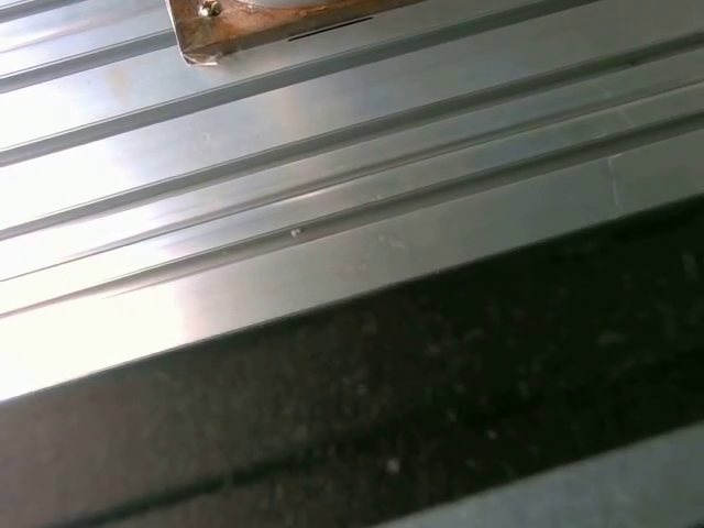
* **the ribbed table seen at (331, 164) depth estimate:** 210 mm
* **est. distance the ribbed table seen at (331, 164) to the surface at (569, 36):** 136 mm
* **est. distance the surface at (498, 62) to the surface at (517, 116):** 30 mm
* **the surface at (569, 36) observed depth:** 218 mm
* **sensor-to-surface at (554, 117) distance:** 212 mm
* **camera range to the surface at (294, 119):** 213 mm
